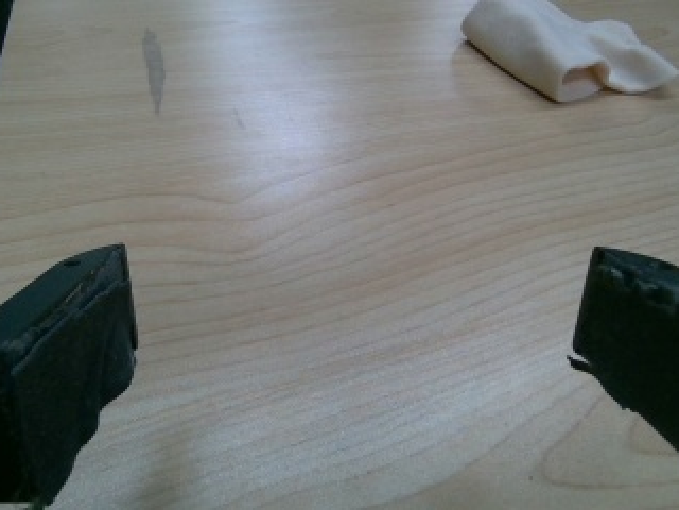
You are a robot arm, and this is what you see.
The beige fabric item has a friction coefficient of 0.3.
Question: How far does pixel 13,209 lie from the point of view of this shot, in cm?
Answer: 14.6 centimeters.

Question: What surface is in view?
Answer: It is a light, wood-look tabletop.

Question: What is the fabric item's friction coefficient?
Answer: The fabric item's friction coefficient is 0.3.

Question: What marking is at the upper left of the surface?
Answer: There is a narrow grey smudge there.

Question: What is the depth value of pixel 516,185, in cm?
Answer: 19.2 centimeters.

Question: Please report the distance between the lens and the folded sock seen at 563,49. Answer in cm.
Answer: 23.8 centimeters.

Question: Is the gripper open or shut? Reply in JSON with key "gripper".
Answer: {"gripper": "open"}

